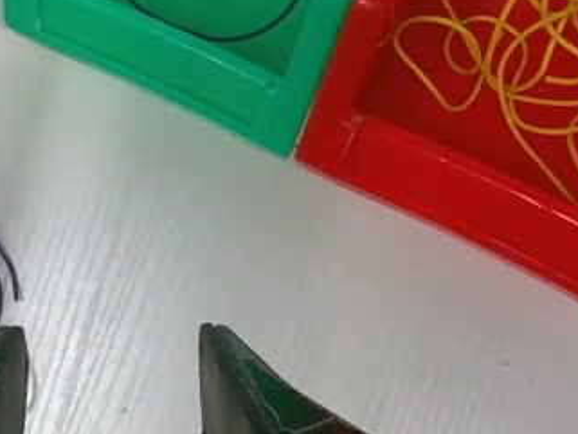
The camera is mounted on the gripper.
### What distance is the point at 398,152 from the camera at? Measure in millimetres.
258 mm

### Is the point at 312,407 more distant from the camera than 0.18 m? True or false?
False

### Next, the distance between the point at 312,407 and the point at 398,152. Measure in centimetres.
16.4 cm

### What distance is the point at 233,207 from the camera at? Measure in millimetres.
302 mm

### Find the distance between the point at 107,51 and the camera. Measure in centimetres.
27.7 cm

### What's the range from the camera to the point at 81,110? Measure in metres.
0.310 m

